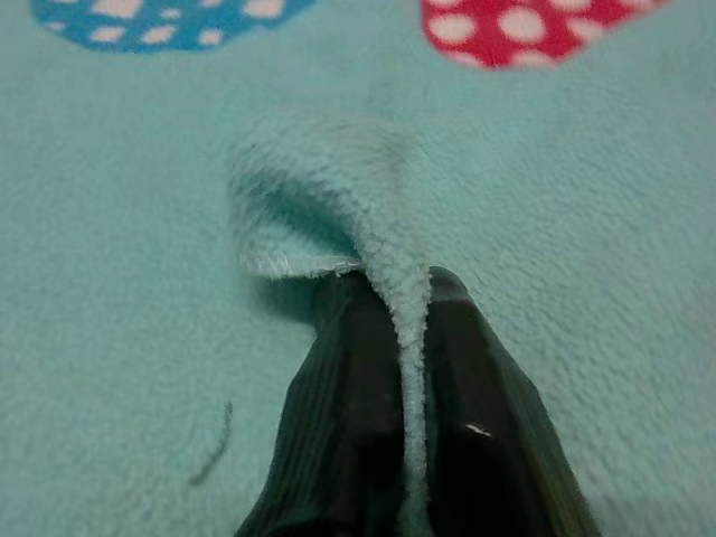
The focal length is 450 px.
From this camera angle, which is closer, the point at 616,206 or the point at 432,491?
the point at 432,491

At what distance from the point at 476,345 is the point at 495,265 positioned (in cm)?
4.0

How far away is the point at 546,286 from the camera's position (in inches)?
3.92

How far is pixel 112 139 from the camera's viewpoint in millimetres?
127

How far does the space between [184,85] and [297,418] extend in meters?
0.116

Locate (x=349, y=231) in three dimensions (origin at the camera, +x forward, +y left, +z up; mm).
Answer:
(82, 2, 6)

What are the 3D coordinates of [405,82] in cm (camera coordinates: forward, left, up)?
(13.3, -1.4, 5.3)

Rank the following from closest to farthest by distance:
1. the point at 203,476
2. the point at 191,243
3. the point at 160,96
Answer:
the point at 203,476, the point at 191,243, the point at 160,96

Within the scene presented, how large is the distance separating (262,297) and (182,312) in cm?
1.8

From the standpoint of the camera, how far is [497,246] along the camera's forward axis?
0.104 meters

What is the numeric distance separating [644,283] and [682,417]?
29mm

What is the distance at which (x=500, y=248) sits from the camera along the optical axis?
0.104 m

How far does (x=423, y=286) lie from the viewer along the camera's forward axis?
0.241ft

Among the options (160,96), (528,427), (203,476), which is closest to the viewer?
(528,427)

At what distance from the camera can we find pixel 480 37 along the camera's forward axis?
5.66 inches

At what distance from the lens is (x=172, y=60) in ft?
0.472

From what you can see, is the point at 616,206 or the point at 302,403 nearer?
the point at 302,403

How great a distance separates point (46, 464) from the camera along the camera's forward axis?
82mm

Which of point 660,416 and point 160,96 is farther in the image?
point 160,96

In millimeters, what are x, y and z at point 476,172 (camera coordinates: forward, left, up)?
(116, -30, 23)

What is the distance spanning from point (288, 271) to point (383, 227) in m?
0.022

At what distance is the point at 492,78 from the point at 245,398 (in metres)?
0.109

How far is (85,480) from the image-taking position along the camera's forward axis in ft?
0.265
